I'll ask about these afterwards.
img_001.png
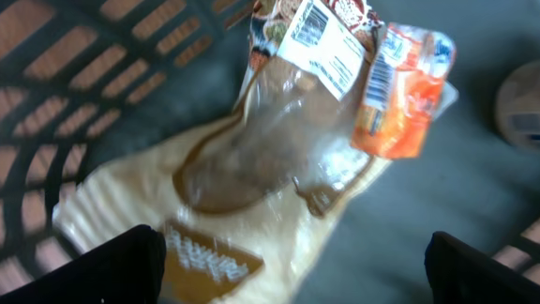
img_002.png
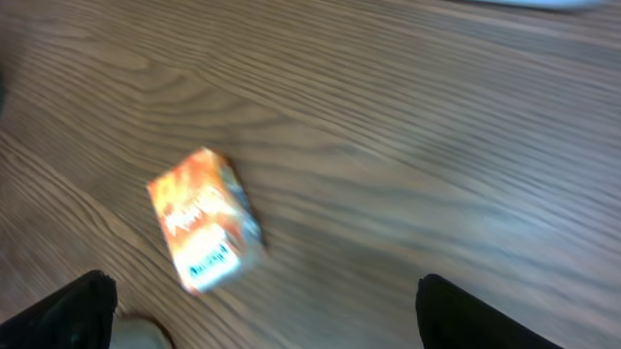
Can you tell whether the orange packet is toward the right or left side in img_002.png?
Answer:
left
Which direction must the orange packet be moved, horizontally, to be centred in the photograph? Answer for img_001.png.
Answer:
left
